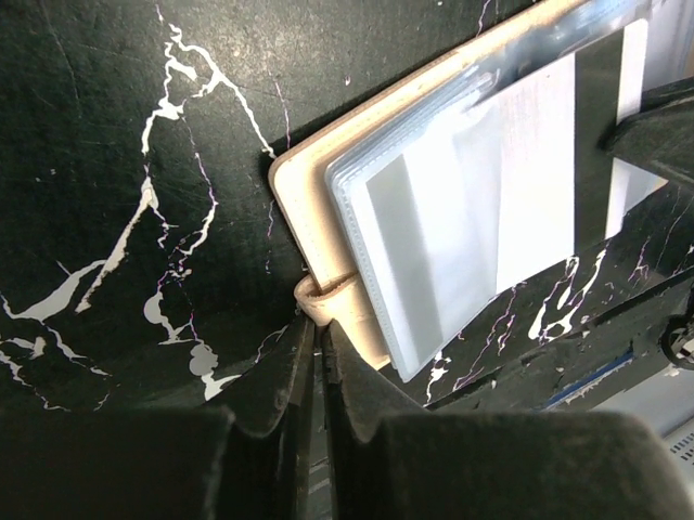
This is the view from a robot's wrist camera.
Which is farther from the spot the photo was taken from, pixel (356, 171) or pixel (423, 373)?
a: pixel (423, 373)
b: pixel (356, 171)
a

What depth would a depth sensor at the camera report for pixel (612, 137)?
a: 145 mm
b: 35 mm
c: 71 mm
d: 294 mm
a

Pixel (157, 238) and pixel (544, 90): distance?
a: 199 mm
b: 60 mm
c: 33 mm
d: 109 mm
d

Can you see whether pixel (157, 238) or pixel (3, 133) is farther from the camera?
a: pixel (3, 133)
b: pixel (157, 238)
b

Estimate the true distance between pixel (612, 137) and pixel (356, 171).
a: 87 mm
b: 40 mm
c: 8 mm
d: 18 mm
a

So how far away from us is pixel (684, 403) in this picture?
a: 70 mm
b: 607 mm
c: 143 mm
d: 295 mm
b

